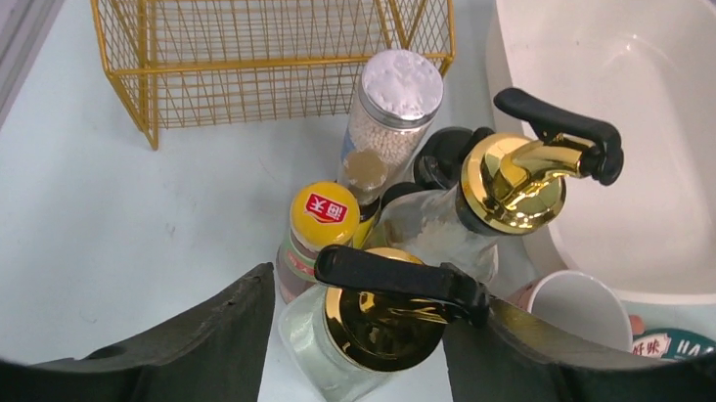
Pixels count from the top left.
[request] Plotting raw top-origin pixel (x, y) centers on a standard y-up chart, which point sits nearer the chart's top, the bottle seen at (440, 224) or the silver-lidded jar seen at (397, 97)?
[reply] the bottle
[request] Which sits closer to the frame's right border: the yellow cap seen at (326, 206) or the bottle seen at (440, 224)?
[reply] the bottle
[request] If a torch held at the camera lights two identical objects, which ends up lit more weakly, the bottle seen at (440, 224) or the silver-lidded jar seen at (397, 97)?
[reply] the silver-lidded jar
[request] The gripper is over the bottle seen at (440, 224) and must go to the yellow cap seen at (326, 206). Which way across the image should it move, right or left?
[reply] left
